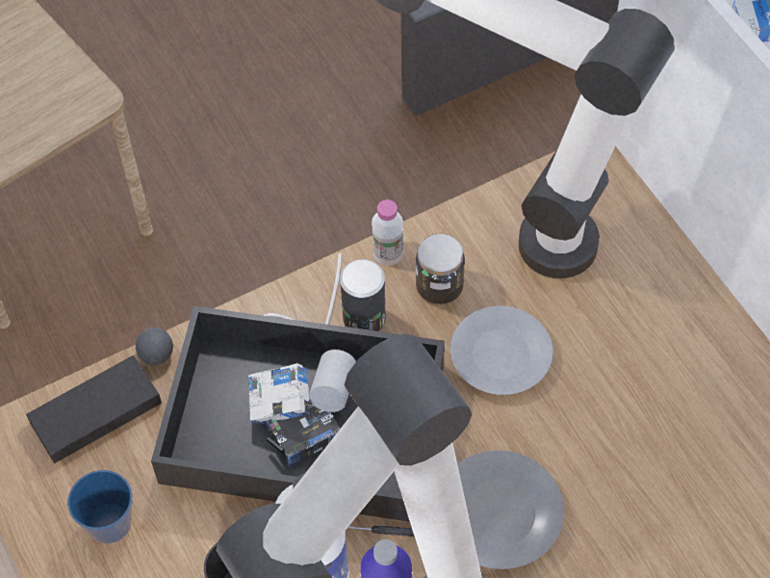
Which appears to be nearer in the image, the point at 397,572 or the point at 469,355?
the point at 397,572

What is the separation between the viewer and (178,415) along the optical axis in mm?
2264

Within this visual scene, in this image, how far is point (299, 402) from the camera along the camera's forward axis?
2.217m

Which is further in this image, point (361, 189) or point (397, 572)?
point (361, 189)

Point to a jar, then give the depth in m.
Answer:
(440, 269), 2.310 m

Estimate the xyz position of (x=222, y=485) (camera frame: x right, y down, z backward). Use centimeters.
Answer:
(-23.1, 27.9, -220.0)

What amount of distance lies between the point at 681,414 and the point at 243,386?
655 mm

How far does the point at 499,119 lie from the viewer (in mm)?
3650

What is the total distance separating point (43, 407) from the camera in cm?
227.2

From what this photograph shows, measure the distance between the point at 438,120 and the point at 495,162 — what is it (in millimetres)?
179

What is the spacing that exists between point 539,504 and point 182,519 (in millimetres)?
511

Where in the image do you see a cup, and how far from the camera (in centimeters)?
[102,505], 221.5 centimeters

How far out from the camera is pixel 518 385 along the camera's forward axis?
7.536 feet

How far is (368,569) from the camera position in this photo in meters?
2.003

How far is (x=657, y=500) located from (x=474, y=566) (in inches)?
18.62

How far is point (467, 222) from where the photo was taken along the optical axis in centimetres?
247.2

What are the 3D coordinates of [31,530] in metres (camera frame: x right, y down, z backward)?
(-0.505, 0.344, -2.201)

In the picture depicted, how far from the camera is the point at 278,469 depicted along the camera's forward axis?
88.27 inches

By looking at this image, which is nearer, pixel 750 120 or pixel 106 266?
pixel 750 120
